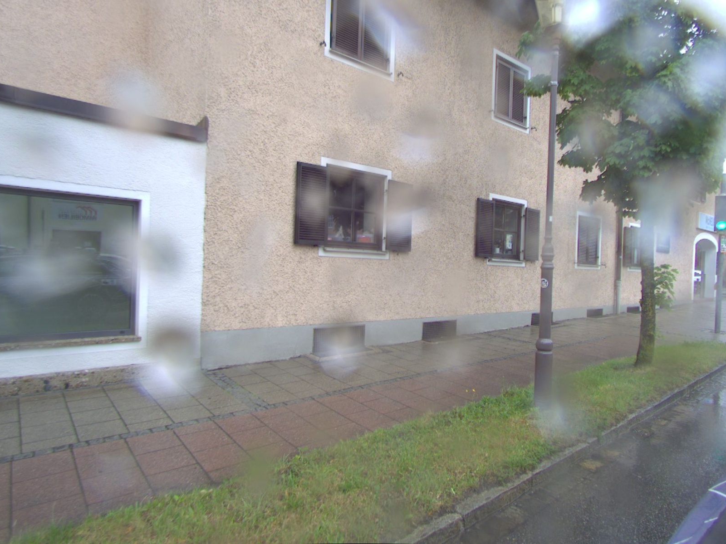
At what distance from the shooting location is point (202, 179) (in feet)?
18.5

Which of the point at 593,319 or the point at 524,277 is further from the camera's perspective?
the point at 593,319

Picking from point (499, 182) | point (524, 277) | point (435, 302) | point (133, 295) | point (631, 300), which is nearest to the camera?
point (133, 295)

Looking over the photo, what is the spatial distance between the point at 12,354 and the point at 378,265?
191 inches

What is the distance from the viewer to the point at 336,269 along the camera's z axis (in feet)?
22.6

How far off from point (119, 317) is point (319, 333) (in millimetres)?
2819

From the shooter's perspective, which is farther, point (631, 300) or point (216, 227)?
point (631, 300)

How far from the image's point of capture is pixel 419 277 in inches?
316

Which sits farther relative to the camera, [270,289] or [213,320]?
[270,289]

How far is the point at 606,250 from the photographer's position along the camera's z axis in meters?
12.6

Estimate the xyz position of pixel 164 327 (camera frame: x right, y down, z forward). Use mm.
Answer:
(-2390, 642, 5408)

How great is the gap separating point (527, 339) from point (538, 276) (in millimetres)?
2581

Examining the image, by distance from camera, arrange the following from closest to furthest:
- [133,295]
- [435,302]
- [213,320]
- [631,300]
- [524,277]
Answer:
[133,295] < [213,320] < [435,302] < [524,277] < [631,300]

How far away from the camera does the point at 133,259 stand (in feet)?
17.3

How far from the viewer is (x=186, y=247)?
5546mm

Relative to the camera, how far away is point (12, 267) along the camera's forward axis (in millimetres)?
6792

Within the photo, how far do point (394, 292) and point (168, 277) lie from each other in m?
3.67

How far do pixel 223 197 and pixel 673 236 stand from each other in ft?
52.2

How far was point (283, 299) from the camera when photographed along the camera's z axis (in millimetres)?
6395

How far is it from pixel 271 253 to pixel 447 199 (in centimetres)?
370

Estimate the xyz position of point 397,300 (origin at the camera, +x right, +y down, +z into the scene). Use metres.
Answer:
(0.58, 0.47, 7.71)

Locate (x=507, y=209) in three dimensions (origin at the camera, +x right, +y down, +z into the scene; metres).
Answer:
(3.11, -1.31, 9.73)

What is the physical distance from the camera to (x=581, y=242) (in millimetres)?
11765
